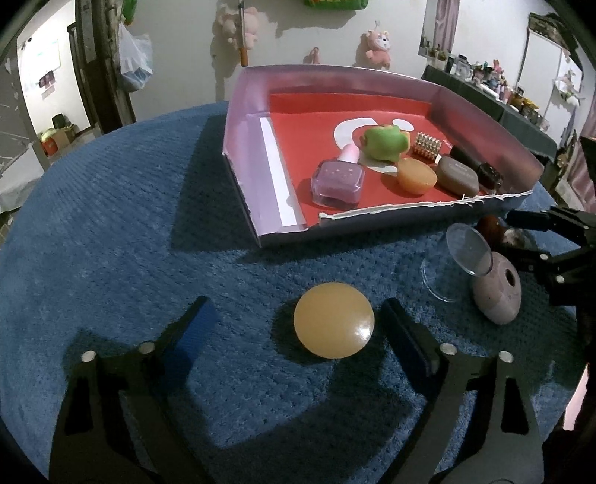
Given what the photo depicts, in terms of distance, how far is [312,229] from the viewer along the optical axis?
0.116 m

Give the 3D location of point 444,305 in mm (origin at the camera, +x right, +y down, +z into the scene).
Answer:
(93, 42, 117)

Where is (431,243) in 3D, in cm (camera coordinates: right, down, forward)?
(9.9, 0.4, 14.7)

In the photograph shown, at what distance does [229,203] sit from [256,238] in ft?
0.174

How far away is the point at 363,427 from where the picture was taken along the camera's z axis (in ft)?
0.254

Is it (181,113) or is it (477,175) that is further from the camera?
(181,113)

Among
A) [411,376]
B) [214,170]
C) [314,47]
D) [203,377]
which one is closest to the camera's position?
[411,376]

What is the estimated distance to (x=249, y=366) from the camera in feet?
0.319

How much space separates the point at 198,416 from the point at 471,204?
0.206 metres

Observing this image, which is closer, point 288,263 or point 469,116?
point 288,263

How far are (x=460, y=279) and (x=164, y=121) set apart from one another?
40.3 centimetres

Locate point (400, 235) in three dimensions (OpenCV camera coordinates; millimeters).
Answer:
(73, -1, 150)

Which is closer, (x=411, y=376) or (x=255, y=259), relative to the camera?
(x=411, y=376)

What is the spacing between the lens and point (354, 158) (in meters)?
0.182

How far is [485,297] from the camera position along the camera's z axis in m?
0.101

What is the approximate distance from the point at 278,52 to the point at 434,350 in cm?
133.8

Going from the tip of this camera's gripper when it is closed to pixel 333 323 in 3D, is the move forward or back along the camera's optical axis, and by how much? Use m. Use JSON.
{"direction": "back", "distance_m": 0.033}

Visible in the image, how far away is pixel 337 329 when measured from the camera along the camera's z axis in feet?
0.315

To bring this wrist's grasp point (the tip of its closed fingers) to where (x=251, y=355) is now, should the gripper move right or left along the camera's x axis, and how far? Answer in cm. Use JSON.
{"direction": "left", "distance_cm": 2.1}

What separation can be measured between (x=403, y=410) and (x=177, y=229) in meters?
0.179

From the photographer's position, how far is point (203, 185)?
7.00 inches

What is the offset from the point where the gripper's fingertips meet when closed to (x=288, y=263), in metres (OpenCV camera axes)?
(-0.004, -0.020, 0.004)

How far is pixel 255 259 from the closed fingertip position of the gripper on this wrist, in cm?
3.3

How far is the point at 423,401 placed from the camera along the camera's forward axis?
3.26 inches

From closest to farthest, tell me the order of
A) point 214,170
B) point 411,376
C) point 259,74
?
point 411,376 < point 214,170 < point 259,74

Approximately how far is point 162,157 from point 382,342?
259 millimetres

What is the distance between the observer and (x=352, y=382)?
0.093 m
